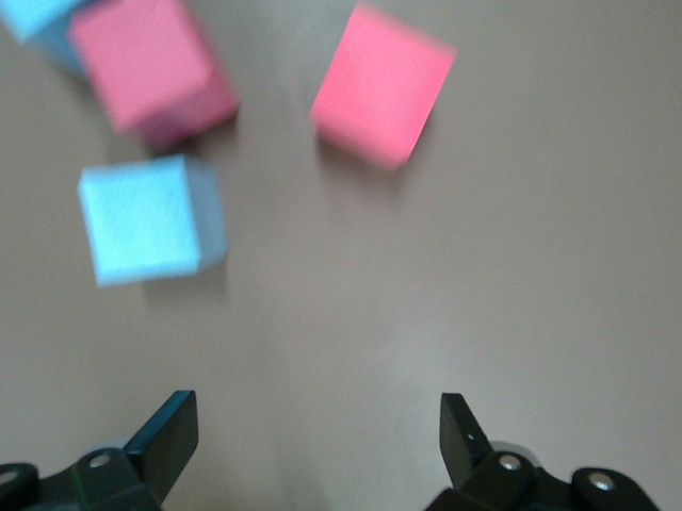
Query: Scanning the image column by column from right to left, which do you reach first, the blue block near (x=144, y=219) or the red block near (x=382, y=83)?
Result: The red block.
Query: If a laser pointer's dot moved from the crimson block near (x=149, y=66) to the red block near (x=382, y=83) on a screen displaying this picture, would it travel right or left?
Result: Right.
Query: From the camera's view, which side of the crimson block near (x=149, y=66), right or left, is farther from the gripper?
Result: Left.
